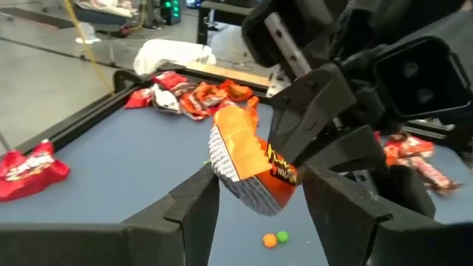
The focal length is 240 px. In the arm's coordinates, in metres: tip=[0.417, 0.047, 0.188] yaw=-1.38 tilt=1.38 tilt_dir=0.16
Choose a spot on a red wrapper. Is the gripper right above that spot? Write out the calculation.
Red wrapper: pixel (30, 173)
Where the gripper would land: below the picture
Offset right in the picture ~ -0.246 m
Offset up in the picture ~ 0.142 m
Picture right, in the arm's axes = (cos(yaw), sin(yaw)) = (cos(-1.38), sin(-1.38)) = (0.190, -0.982)
Picture up, in the arm's axes = (-sin(yaw), cos(yaw)) = (0.982, 0.190)
Move = offset right * picture right + offset up * picture up = -0.246 * (0.190, -0.982) + 0.142 * (0.982, 0.190) = (0.093, 0.269) m
New position = tip + move = (0.417, 0.047) + (0.093, 0.269) = (0.510, 0.316) m
Length of the move = sqrt(0.093**2 + 0.269**2) = 0.285 m
Lined up (within 0.02 m)? 0.285 >= 0.02, so no
